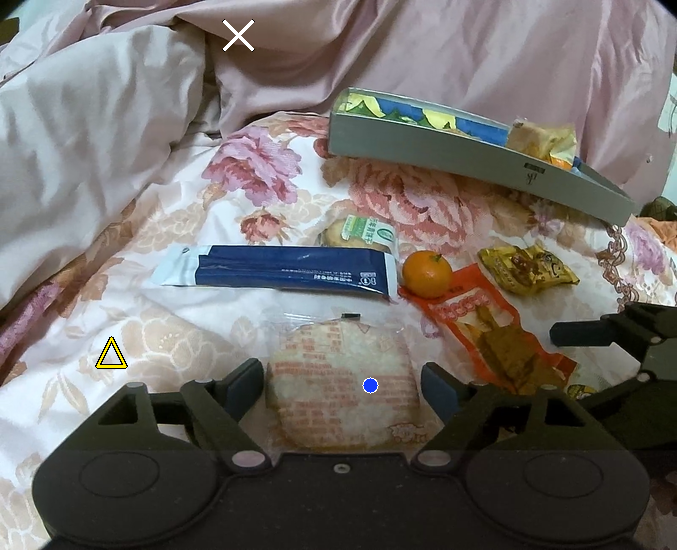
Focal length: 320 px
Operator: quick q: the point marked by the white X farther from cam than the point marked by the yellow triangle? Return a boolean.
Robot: True
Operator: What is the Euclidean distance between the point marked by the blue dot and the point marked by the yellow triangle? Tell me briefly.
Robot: Roughly 134 millimeters in a straight line.
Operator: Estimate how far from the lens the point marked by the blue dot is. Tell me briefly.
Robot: Depth: 129 millimeters.
